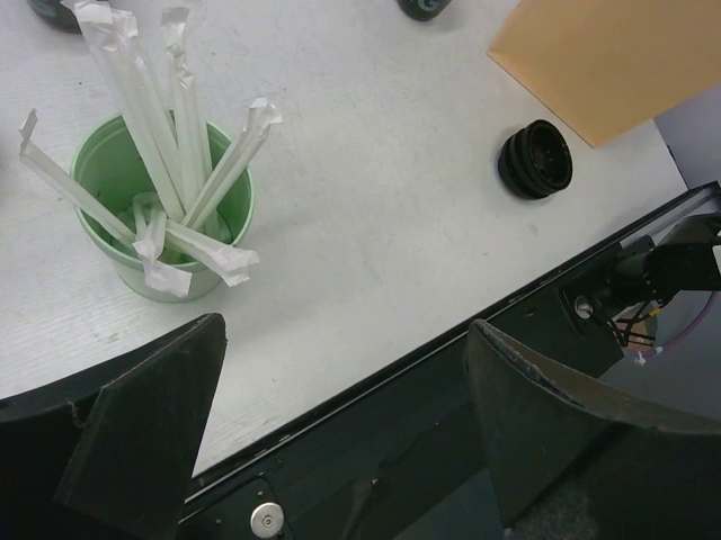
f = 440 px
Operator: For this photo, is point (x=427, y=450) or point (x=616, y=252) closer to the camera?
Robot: point (x=427, y=450)
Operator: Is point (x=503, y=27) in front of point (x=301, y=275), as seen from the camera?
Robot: no
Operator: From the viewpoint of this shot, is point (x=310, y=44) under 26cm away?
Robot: no
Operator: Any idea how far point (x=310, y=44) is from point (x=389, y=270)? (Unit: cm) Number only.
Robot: 27.3
